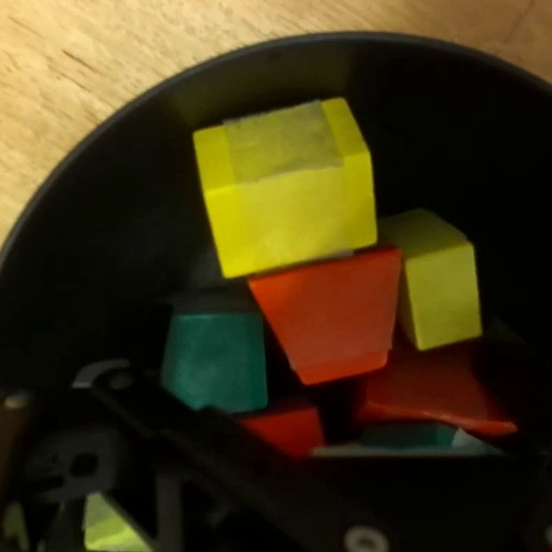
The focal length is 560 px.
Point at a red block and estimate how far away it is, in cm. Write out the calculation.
Pixel: (332, 319)
Edge pixels: (273, 333), (398, 304)
Size in the image = √((398 - 273)² + (333 - 304)²) = 128 px
Real size ≈ 3.4 cm
Distance = focal length × real size / size in the image = 560 × 3.4 / 128 = 14.9 cm
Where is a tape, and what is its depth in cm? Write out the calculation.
Pixel: (283, 142)
Edge pixels: (230, 155), (332, 132)
Size in the image = √((332 - 230)² + (155 - 132)²) = 105 px
Real size ≈ 2.4 cm
Distance = focal length × real size / size in the image = 560 × 2.4 / 105 = 12.8 cm
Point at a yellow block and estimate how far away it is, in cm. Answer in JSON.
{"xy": [297, 215], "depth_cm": 13.1}
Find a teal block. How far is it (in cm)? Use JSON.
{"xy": [216, 359], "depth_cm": 16.0}
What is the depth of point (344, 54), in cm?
11.5
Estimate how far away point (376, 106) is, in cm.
13.8
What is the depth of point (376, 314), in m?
0.148
